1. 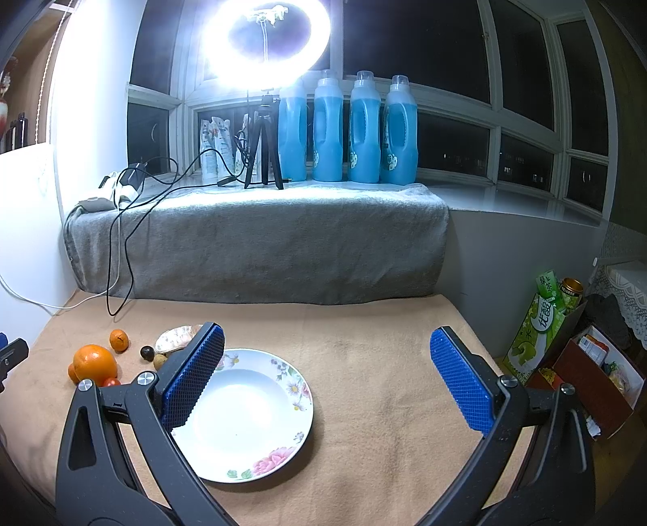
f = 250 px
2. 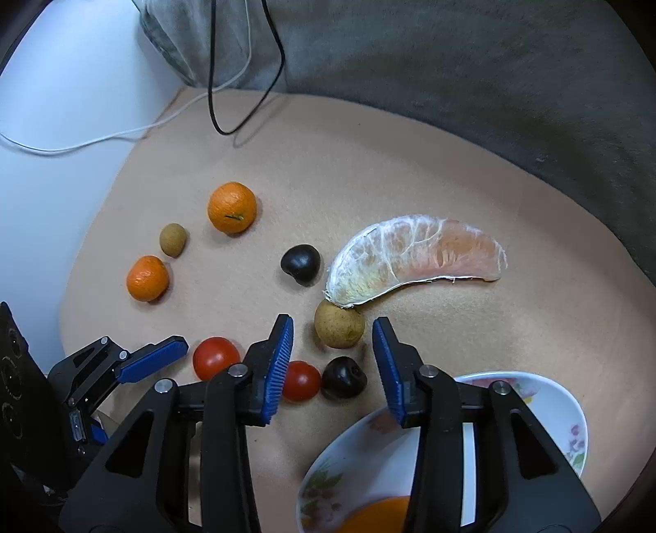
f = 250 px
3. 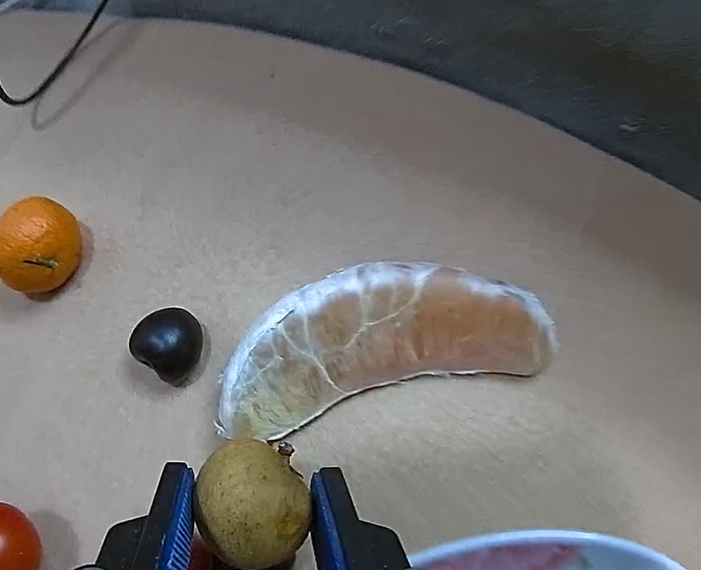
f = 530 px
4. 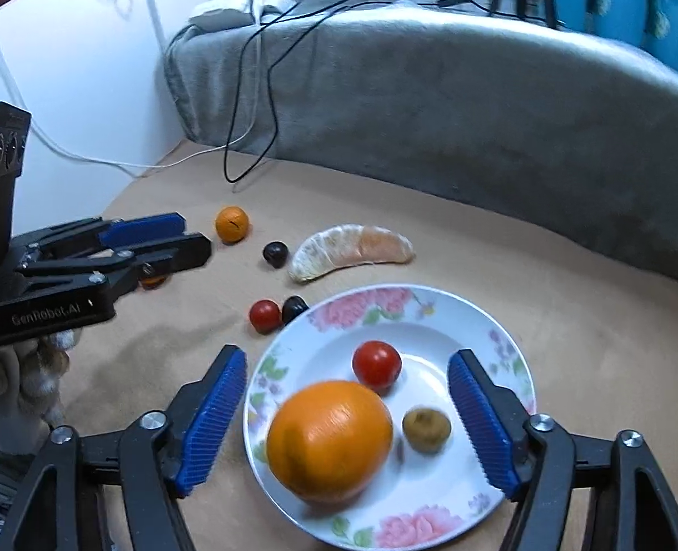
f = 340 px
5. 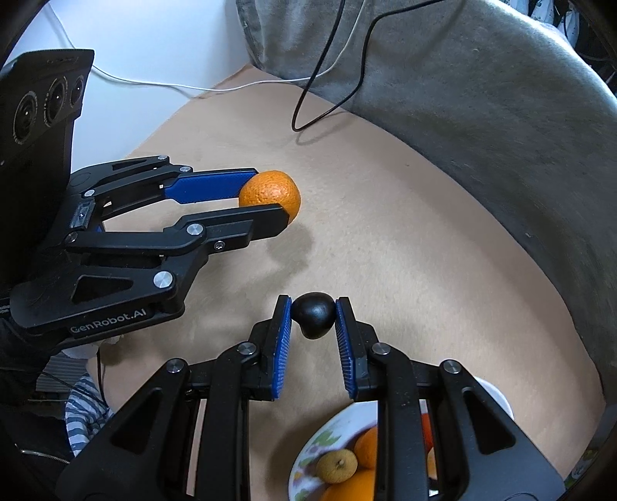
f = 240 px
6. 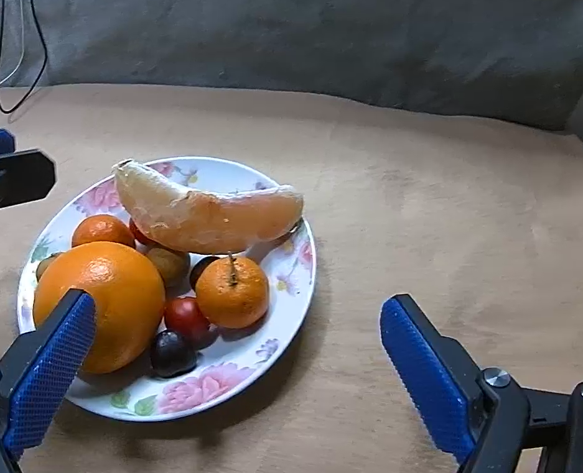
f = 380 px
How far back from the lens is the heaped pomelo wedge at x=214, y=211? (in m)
0.203 m.

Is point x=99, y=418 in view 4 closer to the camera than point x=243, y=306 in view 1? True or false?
True.

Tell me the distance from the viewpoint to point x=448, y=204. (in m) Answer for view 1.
0.412 m.

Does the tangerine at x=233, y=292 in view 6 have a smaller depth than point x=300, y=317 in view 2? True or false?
False.

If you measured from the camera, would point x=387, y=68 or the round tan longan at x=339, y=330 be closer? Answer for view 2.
The round tan longan at x=339, y=330.

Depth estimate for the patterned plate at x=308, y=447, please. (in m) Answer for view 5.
0.112 m.

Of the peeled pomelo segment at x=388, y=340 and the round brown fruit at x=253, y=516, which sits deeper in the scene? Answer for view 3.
The peeled pomelo segment.

